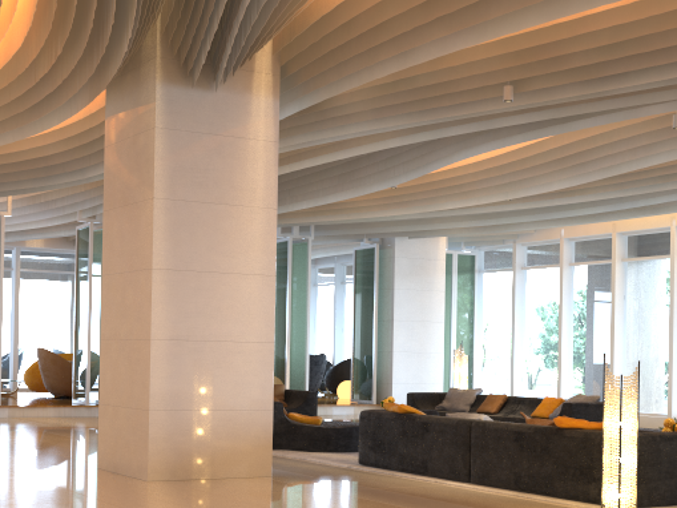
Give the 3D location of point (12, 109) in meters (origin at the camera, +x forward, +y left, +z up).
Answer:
(12.75, 3.52, 1.55)

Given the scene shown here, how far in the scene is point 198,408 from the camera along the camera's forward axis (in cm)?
1051

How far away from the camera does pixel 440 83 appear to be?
37.8ft

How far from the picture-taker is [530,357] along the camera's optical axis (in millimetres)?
23835

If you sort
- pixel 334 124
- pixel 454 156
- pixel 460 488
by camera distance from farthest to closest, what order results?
pixel 454 156 > pixel 334 124 > pixel 460 488

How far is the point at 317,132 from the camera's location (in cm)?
1303

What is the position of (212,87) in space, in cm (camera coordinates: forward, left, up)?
(1080, 115, 151)

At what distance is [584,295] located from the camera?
2265 cm

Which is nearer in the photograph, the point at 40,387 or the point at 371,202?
the point at 371,202

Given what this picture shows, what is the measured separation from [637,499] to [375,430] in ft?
11.2

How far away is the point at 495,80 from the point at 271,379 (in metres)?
3.44

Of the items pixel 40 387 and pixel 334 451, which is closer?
pixel 334 451

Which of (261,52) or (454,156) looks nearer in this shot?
(261,52)

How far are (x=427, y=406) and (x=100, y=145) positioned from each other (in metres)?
6.93

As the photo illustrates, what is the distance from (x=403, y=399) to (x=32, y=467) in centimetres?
1288

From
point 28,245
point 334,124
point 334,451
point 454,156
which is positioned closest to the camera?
point 334,124

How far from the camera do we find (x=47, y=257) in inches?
1084

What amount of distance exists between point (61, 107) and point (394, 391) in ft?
40.7

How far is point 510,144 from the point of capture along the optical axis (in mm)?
13250

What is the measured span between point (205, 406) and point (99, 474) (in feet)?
4.03

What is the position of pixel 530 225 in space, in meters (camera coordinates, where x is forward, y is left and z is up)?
(21.35, -3.42, 0.50)

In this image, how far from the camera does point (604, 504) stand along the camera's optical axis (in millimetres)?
9131

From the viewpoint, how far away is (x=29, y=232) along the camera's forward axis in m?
24.6
